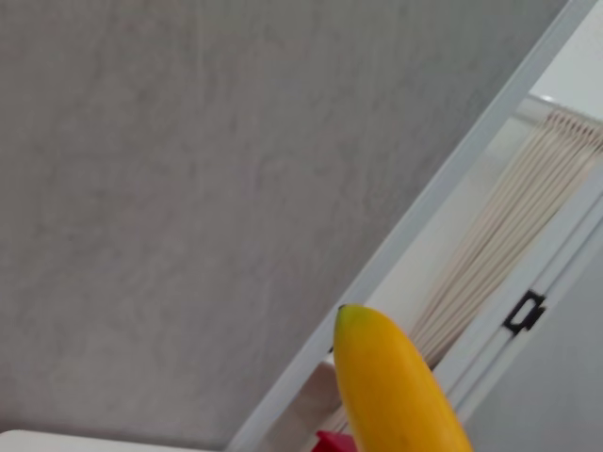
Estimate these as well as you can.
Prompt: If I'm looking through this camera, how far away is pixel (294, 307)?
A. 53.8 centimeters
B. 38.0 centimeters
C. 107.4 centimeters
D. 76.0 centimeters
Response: D

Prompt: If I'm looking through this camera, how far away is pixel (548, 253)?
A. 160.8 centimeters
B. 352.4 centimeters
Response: A

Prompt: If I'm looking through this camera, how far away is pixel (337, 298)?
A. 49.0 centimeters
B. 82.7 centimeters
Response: B

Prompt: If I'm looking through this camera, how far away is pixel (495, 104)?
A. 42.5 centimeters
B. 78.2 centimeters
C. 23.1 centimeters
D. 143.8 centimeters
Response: B

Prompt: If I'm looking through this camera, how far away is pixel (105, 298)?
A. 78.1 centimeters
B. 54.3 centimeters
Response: B

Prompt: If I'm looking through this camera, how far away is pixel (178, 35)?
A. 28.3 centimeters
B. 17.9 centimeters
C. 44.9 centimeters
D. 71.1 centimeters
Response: C

